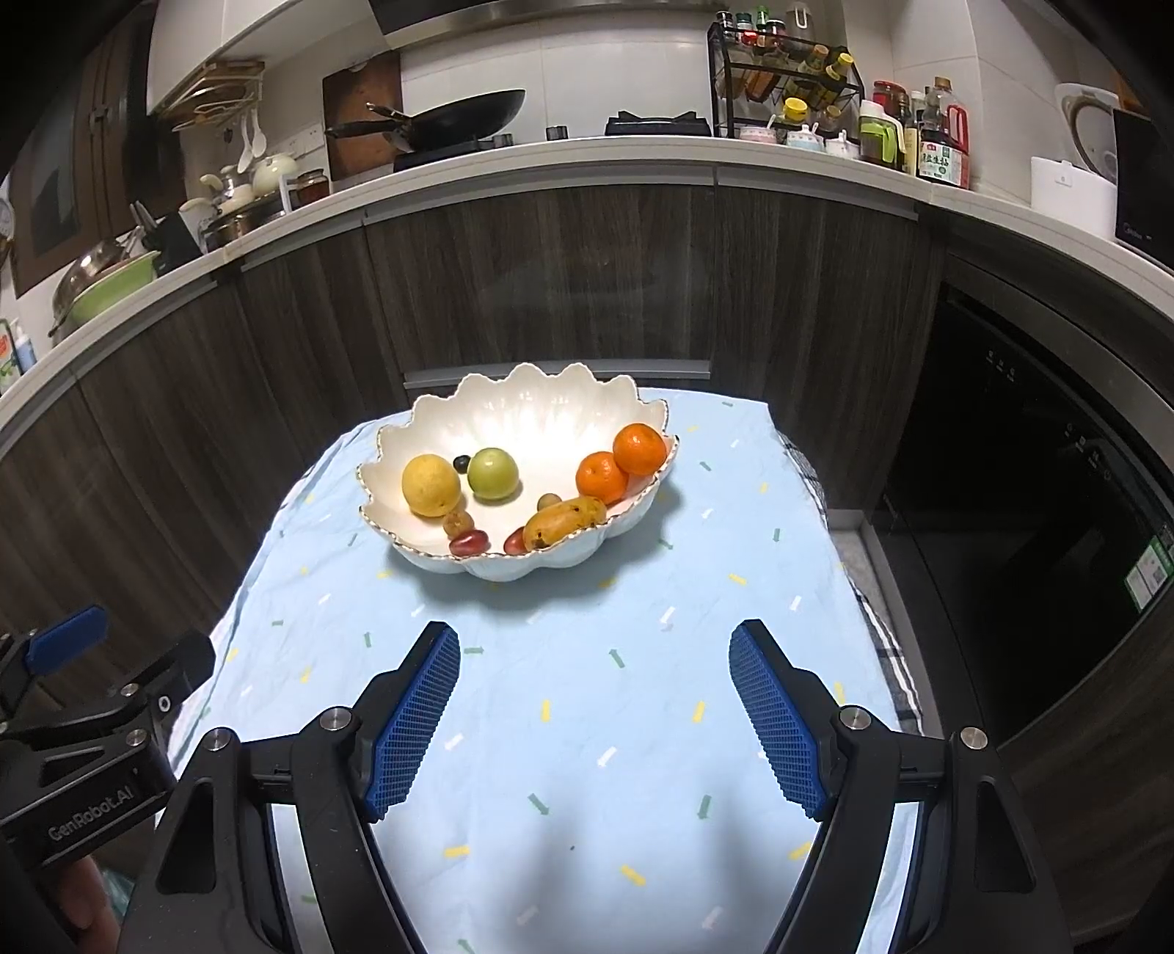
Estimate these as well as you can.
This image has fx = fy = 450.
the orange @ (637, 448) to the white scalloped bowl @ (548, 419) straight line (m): 0.155
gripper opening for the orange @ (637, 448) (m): 0.044
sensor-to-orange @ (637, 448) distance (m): 0.362
